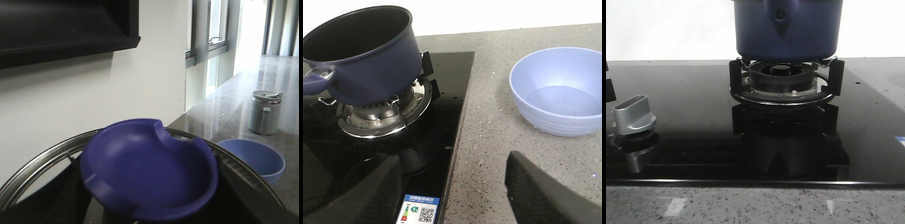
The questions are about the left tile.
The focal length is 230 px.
what is distance of the spot at pixel x=177, y=56 to the camera
(in metres) Tell me briefly. Its depth is about 0.742 m.
Quick sanity check: the spot at pixel x=148, y=46 more than 0.35 m out from the camera? (yes/no) yes
How far is the pot lid located at x=148, y=170 from the spot at pixel x=168, y=180 (metres)? Tell me briefly. Somewhere around 0.011 m.
farther from camera: the spot at pixel x=66, y=78 or the spot at pixel x=168, y=180? Tell me briefly. The spot at pixel x=66, y=78 is deeper.
At what distance from the camera does the pot lid located at x=148, y=170 appear (metres)? Tell me briefly. Somewhere near 0.111 m.
How far into the scene is the spot at pixel x=17, y=143, counting from the camera (metres)? Tell me briefly. Somewhere near 0.355 m.
